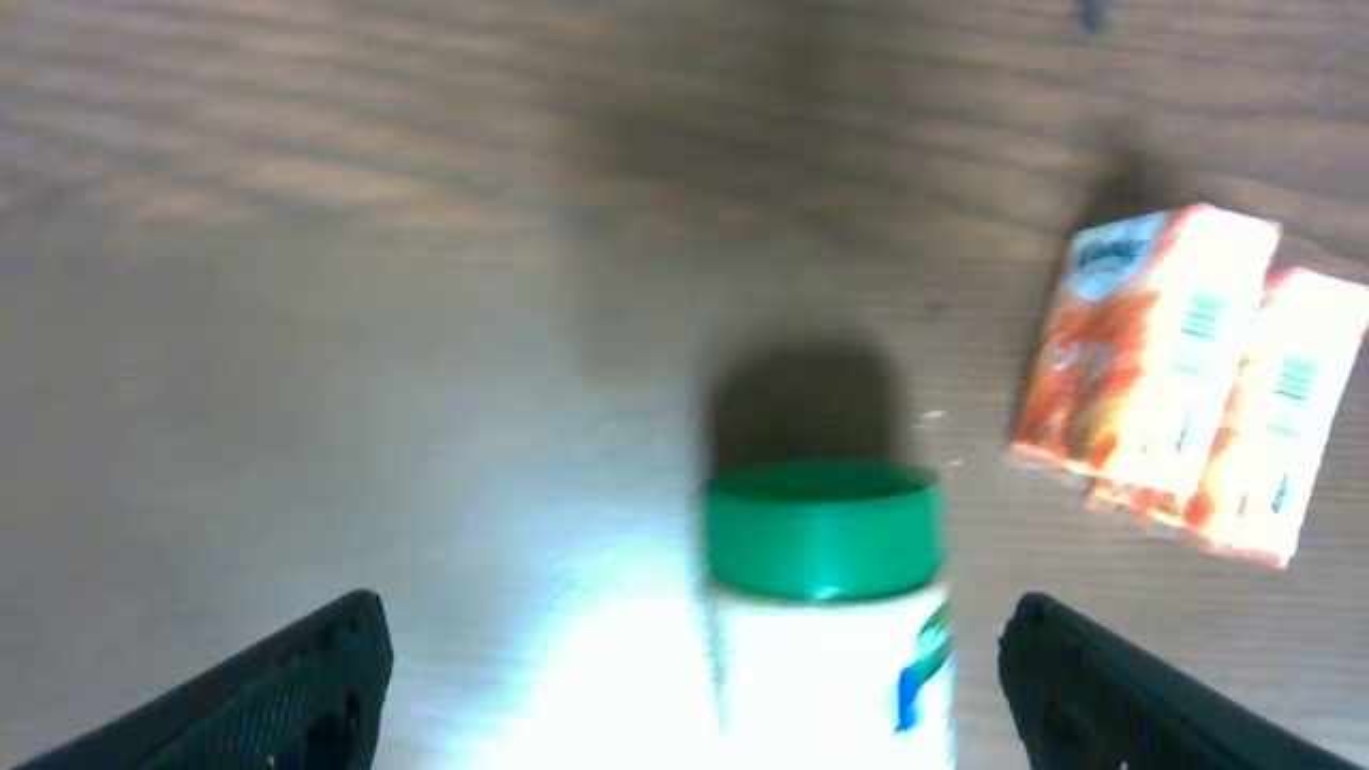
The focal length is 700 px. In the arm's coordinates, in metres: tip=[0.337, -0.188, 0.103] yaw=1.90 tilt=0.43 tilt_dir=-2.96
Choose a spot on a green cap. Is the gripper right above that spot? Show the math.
Green cap: at (820, 525)
Where the gripper would land: (659, 478)
Offset right in the picture ≈ 0.036 m
Offset up in the picture ≈ -0.001 m
Picture right, in the arm's axes = (cos(yaw), sin(yaw)) = (cos(1.90), sin(1.90)) = (-0.323, 0.946)
Picture up, in the arm's axes = (-sin(yaw), cos(yaw)) = (-0.946, -0.323)
Move = offset right · picture right + offset up · picture up = 0.036 · (-0.323, 0.946) + (-0.001) · (-0.946, -0.323) = (-0.011, 0.034) m
Goal = tip + move = (0.337, -0.188) + (-0.011, 0.034) = (0.326, -0.154) m
Length of the move = √((-0.011)² + 0.034²) = 0.036 m
Lined up (within 0.02 m)? 0.036 ≥ 0.02, so no
